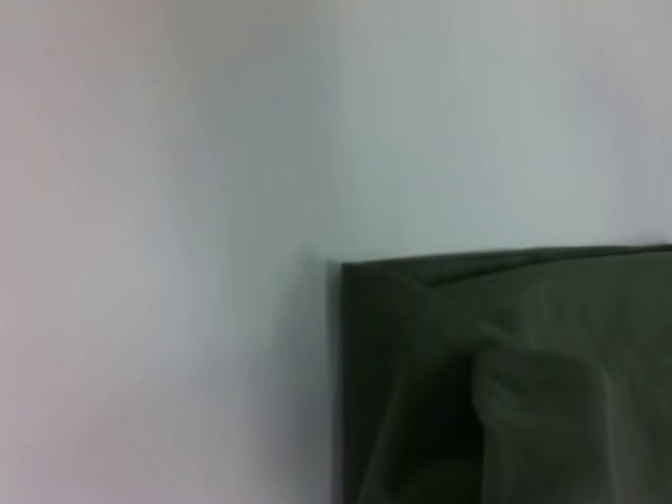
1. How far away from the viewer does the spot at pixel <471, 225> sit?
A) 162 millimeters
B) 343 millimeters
B)
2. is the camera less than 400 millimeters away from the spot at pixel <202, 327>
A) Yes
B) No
A)
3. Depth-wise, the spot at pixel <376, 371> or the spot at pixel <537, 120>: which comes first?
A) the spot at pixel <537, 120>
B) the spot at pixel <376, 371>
B)
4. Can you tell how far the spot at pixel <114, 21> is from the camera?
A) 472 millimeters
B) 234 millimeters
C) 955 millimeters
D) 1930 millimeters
B)
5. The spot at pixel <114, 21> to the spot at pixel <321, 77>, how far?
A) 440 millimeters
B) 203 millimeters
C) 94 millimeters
C)
